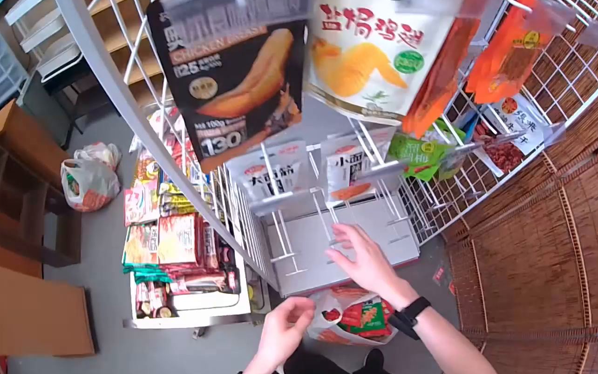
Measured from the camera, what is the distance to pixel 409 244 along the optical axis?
133.6 centimetres

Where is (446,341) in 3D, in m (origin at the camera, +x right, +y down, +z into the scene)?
(0.210, 0.226, 0.332)

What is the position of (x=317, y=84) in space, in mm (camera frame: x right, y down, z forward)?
(23, -143, 380)

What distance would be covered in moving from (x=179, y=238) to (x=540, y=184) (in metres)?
1.13

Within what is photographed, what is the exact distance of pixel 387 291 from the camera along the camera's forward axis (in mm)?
419

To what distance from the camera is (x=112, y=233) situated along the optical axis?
1843 millimetres

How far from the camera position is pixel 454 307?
1.32m

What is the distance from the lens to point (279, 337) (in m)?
0.40

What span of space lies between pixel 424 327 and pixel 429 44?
0.39 metres

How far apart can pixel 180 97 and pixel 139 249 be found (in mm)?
616

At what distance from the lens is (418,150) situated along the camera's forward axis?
0.52m

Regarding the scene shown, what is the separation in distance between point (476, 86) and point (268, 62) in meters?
0.33

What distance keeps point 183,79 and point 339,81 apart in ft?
0.69

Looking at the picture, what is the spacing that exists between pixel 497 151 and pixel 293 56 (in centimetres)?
62.0

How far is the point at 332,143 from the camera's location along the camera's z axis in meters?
0.44

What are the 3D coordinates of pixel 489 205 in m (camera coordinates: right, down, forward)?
(0.800, 0.069, 1.013)

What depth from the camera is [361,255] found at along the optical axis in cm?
44.8

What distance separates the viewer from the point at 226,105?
289 mm
